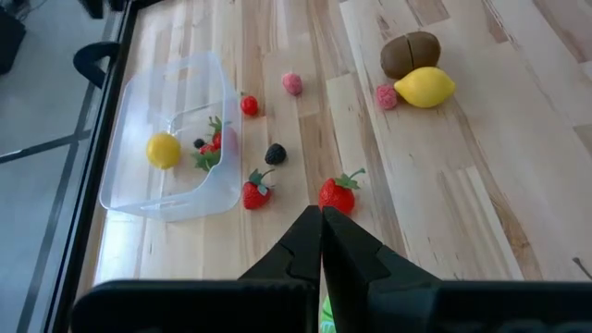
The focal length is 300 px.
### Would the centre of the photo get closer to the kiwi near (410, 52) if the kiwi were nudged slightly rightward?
no

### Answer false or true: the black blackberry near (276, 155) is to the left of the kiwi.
true

